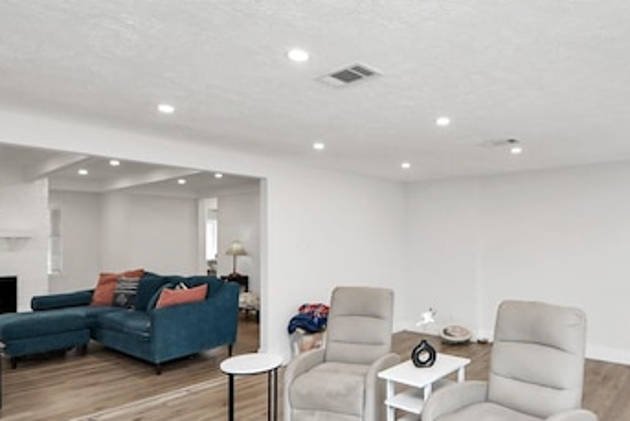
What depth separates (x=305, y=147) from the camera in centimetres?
470

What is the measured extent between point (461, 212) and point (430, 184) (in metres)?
0.73

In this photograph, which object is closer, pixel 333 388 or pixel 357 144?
pixel 333 388

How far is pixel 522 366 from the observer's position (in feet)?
7.88

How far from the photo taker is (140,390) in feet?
15.1

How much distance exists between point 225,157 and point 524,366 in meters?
3.69

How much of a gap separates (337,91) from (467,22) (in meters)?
1.13

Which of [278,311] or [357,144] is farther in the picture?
[278,311]

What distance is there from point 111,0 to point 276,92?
1.16 m

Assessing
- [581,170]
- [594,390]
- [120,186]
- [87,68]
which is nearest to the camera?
[87,68]

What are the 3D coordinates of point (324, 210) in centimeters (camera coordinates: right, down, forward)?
(20, 2, 595)

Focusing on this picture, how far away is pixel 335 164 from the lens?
5661 millimetres

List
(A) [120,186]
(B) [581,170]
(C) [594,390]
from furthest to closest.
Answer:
(A) [120,186] > (B) [581,170] > (C) [594,390]

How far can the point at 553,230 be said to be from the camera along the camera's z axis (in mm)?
5289

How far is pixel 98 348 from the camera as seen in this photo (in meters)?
6.53

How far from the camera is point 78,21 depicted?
221 cm

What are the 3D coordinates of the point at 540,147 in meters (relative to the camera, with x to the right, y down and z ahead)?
(2.35, -0.64, 4.15)

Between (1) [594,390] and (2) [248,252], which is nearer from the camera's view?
(1) [594,390]

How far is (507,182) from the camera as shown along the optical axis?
5825mm

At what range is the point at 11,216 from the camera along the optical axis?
7.55 metres

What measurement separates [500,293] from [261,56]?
4927mm

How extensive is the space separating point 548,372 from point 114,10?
278cm

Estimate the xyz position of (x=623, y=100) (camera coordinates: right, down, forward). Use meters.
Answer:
(2.11, -0.75, 2.65)
